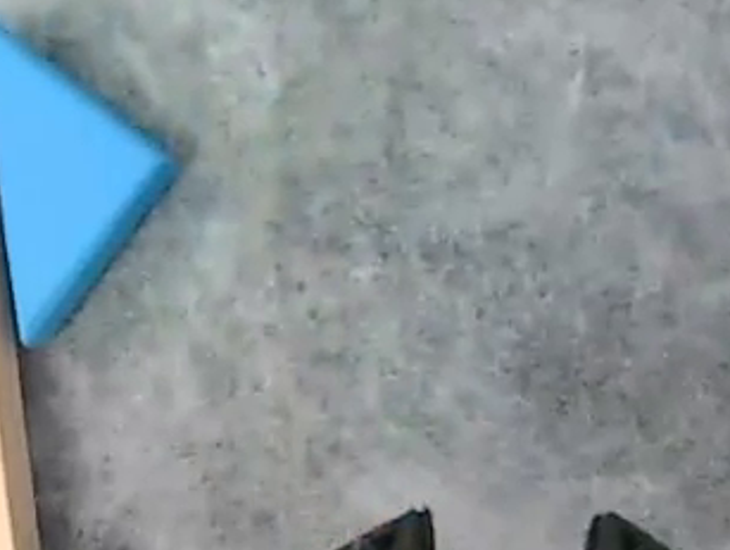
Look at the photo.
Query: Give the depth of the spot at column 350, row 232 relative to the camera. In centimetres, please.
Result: 17.1 centimetres
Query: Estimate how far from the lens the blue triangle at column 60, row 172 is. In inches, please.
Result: 6.5 inches
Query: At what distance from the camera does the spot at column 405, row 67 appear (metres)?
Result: 0.171 metres
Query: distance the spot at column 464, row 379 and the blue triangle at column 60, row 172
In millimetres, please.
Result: 68 millimetres
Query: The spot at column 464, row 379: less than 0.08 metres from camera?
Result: nope
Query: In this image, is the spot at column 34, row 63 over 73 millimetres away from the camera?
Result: yep
